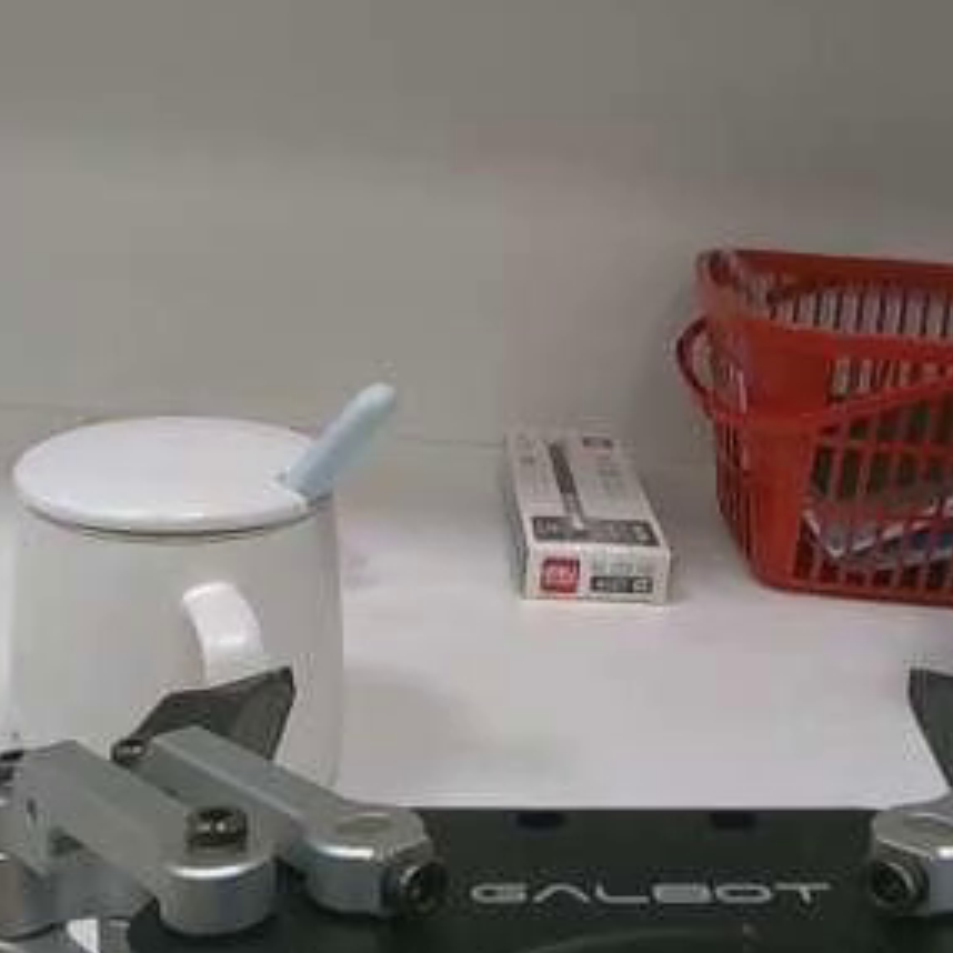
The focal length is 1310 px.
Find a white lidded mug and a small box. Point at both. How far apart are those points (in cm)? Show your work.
White lidded mug: at (178, 554), depth ≈ 30.4 cm
Small box: at (584, 521), depth ≈ 51.7 cm
Difference in the image plane ≈ 10.2 cm
Depth difference = 51.7 - 30.4 = 21.3 cm
Total distance = √(difference in the image plane² + depth difference²) = √(10.2² + 21.3²) = 23.6 cm
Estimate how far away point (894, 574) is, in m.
0.512
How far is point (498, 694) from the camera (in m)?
0.421
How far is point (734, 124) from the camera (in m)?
0.616
